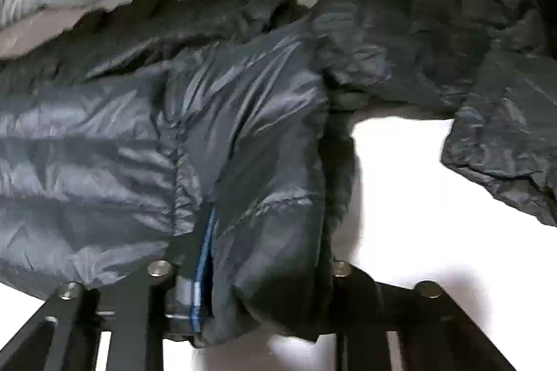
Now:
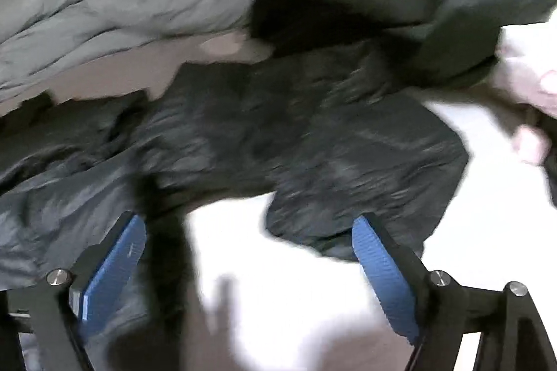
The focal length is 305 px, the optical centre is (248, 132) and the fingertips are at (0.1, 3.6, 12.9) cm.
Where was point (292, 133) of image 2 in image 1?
[456, 67]
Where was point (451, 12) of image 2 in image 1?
out of view
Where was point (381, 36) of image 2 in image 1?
out of view
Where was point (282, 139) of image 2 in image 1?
[447, 70]
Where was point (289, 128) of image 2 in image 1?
[452, 62]
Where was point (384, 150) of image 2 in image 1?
[550, 106]
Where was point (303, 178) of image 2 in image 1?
[482, 111]
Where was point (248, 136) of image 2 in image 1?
[419, 57]
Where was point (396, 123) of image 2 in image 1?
[555, 83]
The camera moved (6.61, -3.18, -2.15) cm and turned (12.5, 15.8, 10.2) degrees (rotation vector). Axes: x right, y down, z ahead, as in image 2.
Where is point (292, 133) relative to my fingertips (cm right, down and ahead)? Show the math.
In image 1: (456, 67)
Lens distortion: too large to triangulate
Depth by eye ≈ 26.1 cm
Right of the camera = (x - centre x) * depth / focal length = (292 - 248) * 26.1 / 305 = 3.8 cm
Down from the camera = (y - centre y) * depth / focal length = (133 - 132) * 26.1 / 305 = 0.1 cm
Offset = (right, down, depth) - fingertips = (3.8, 0.1, 26.1) - (0.1, 3.6, 12.9) = (3.7, -3.5, 13.2) cm
Between the fingers? no
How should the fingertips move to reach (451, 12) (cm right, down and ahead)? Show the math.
In image 1: out of view, so can't triangulate
Depth by eye ≈ 22.4 cm
Right of the camera ≈ 19.1 cm
Down from the camera ≈ -11.4 cm
Offset = (right, down, depth) - fingertips = (19.1, -11.4, 22.4) - (0.1, 3.6, 12.9) = (19.0, -15.0, 9.5) cm
Between the fingers? no
